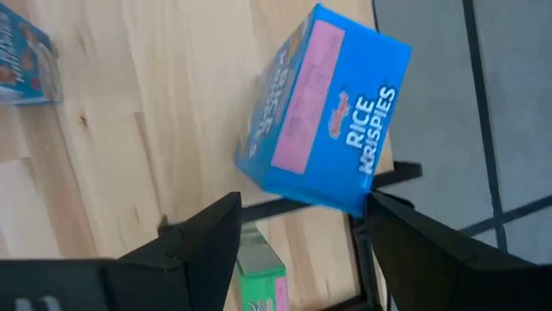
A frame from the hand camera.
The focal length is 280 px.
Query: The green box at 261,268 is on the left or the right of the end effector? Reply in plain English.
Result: Pretty sure it's left.
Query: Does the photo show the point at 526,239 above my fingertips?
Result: No.
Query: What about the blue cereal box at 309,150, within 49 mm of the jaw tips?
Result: Yes.
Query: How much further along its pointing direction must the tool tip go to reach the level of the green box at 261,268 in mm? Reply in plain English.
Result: Around 110 mm to go.
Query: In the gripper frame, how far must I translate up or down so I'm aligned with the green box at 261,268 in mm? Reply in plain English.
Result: Should be 131 mm down.
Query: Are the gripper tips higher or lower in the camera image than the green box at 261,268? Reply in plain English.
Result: The gripper tips are higher in the camera image.
